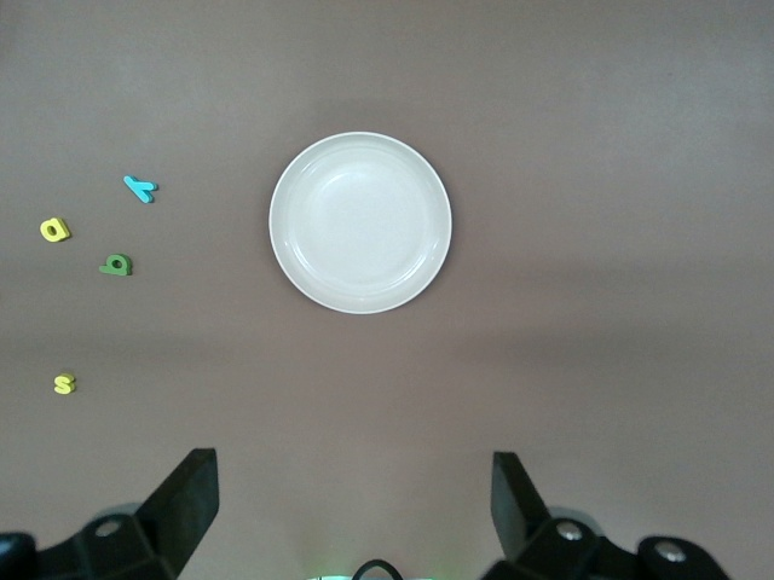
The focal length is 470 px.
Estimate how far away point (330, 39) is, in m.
0.48
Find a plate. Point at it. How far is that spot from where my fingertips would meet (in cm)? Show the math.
Where the fingertips would meet: at (359, 462), depth ≈ 16.4 cm
Plate: at (360, 212), depth ≈ 52.3 cm
Forward = object depth − fingertip depth = 52.3 − 16.4 = 35.9 cm
Right of the fingertips ≈ -2.2 cm
Down from the fingertips ≈ -14.9 cm
Total distance = √(forward² + right² + down²) = √(35.9² + (-2.2)² + (-14.9)²) = 38.9 cm
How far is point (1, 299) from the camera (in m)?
0.56
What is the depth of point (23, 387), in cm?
59.0
